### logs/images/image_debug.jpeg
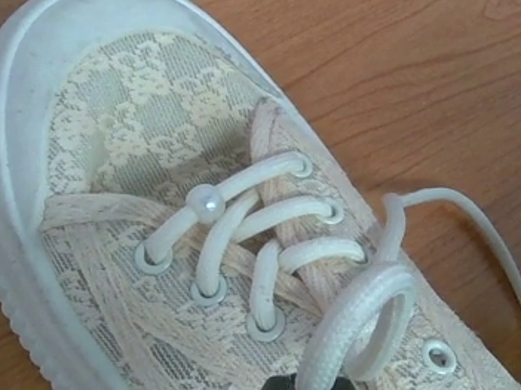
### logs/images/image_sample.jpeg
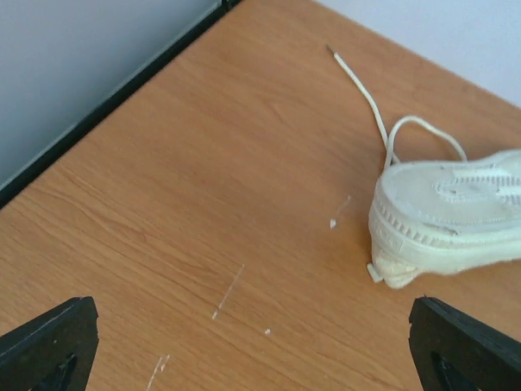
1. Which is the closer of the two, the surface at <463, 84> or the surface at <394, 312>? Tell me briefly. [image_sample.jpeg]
The surface at <394, 312>, I think.
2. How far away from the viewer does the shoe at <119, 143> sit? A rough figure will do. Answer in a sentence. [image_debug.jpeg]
The camera is 0.16 metres from the shoe at <119, 143>.
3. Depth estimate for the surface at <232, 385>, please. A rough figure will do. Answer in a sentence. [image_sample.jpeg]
The surface at <232, 385> sits about 0.22 metres away.
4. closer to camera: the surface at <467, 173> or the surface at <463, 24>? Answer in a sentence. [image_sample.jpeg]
The nearer one is the surface at <467, 173>.
